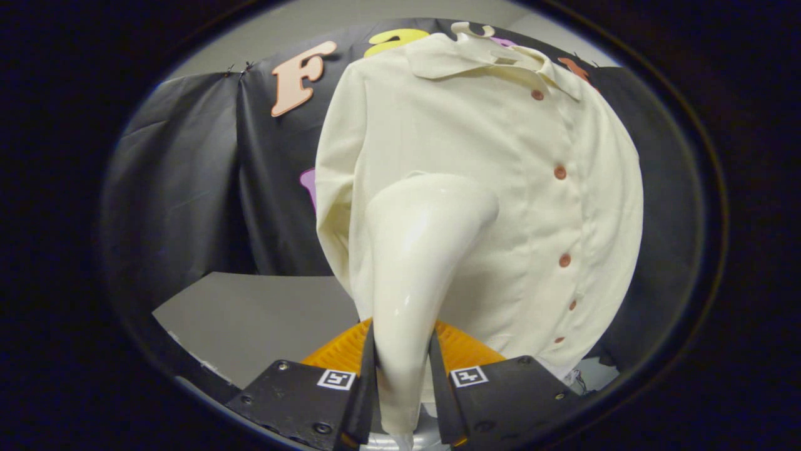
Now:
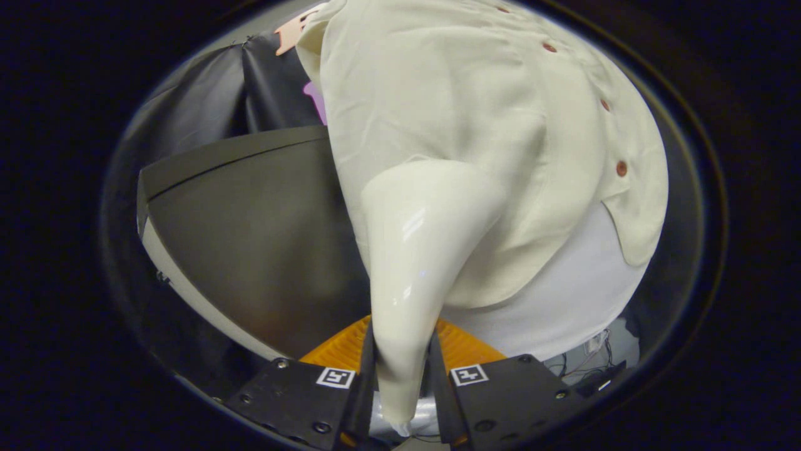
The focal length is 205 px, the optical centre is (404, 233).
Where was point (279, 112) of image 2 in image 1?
[273, 192]
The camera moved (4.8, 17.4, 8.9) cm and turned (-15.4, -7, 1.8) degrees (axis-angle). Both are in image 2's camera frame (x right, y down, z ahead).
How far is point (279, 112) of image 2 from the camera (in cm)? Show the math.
Match in image 1: (273, 192)
Lens distortion: too large to triangulate
Depth ≈ 44.6 cm
